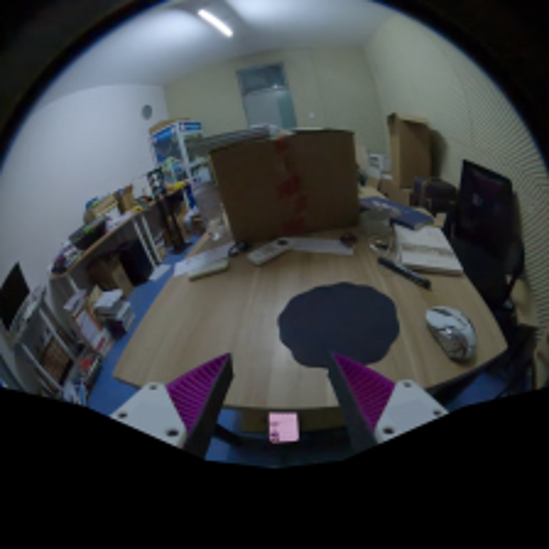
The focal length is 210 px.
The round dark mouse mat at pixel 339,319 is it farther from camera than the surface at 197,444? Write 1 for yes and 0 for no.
1

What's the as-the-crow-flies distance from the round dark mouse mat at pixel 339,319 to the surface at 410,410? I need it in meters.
About 0.298 meters.

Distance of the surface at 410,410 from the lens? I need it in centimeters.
Around 6.5 centimeters.

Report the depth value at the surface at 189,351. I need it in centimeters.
35.6 centimeters, roughly.

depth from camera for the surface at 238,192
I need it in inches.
It's roughly 23.0 inches from the lens.

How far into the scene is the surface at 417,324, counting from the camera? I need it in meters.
Maybe 0.305 meters.

